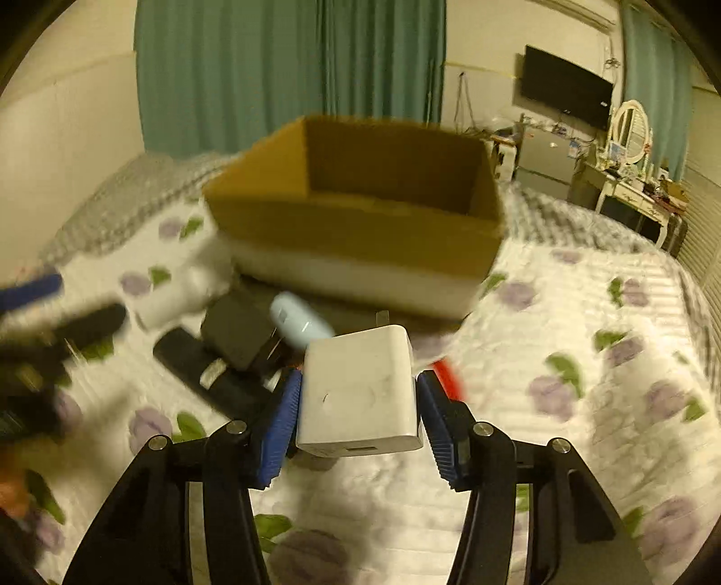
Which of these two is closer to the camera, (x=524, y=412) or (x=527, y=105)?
(x=524, y=412)

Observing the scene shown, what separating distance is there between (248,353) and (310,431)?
4.29 inches

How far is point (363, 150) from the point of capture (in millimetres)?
299

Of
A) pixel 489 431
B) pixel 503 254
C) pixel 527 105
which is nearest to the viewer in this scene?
pixel 489 431

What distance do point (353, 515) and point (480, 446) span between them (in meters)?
0.110

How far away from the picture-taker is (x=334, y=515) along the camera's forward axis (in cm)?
12.6

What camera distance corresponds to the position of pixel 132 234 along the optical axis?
275 mm

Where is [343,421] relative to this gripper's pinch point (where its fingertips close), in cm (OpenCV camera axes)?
(-0.7, 0.7, -3.5)

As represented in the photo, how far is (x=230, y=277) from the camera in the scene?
0.780 feet

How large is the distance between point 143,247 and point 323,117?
277 millimetres

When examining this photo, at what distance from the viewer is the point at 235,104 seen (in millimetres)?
1031

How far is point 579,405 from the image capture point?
0.160m

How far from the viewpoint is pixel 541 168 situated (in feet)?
4.301

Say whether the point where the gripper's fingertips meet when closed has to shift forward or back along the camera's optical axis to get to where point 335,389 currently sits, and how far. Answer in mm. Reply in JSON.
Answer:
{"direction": "back", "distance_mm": 25}

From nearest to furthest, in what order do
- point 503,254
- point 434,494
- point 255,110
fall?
point 434,494, point 503,254, point 255,110

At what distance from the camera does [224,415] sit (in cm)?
17.1

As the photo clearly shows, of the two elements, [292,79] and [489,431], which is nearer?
[489,431]

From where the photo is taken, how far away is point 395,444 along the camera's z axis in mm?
91

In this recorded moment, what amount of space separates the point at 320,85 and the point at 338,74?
17.1 cm

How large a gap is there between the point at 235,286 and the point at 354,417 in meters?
0.211

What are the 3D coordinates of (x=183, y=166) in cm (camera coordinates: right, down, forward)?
(-44.4, -34.1, 53.1)

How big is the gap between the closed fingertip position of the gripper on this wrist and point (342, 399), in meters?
0.030

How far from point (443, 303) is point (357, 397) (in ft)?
0.434

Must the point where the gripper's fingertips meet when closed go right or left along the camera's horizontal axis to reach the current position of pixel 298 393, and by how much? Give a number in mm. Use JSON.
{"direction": "left", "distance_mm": 26}

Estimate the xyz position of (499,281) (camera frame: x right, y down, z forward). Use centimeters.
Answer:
(14.5, -2.2, 26.4)

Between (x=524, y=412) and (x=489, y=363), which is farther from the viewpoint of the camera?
(x=489, y=363)

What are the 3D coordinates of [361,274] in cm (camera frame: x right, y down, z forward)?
(0.1, -2.0, 20.2)
